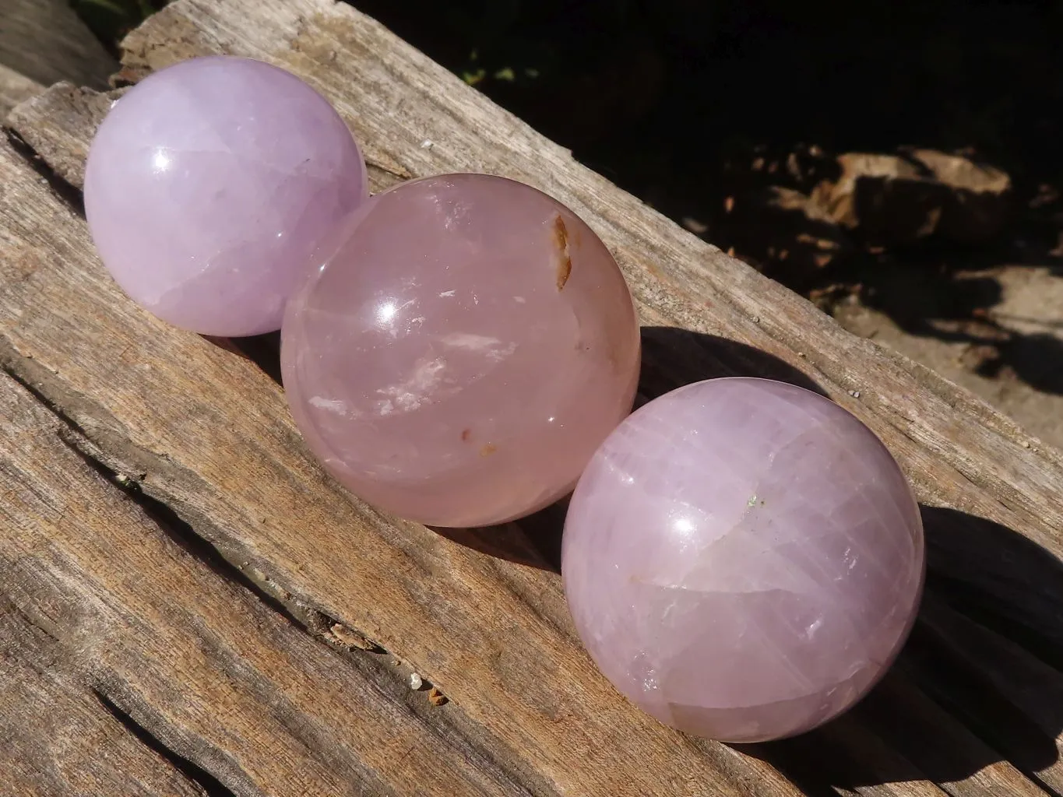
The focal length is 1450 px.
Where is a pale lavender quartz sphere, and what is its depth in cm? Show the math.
Location: (743, 559)
Edges: (670, 393), (817, 725)
Size in pixels = √((817 − 670)² + (725 − 393)²) = 363 px
Real size ≈ 5.5 cm
Depth = focal length × real size / size in pixels = 1450 × 5.5 / 363 = 22.0 cm
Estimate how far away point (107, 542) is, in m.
0.250
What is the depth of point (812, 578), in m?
0.215
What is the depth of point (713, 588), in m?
0.215
